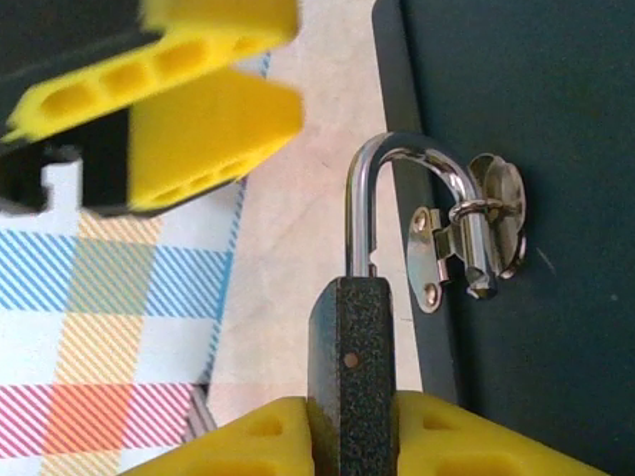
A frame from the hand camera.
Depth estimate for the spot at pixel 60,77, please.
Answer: 9.5 cm
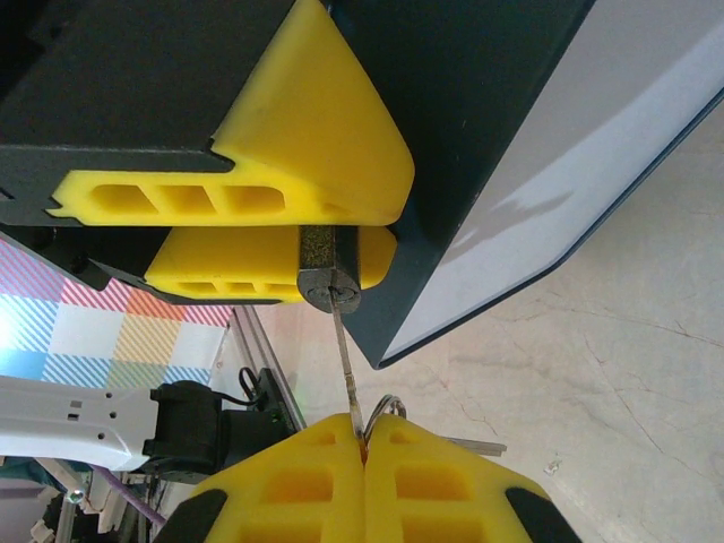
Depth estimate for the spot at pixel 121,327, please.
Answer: 69.7 cm
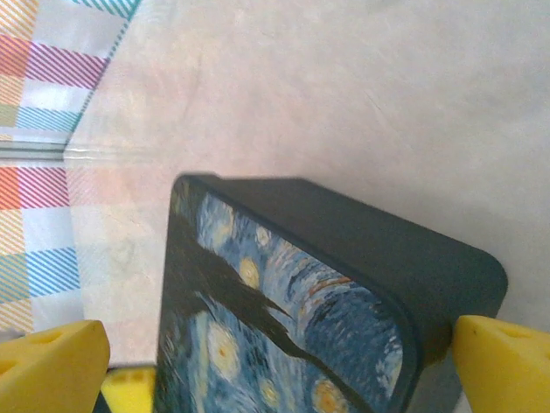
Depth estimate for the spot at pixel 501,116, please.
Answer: 12.5 cm
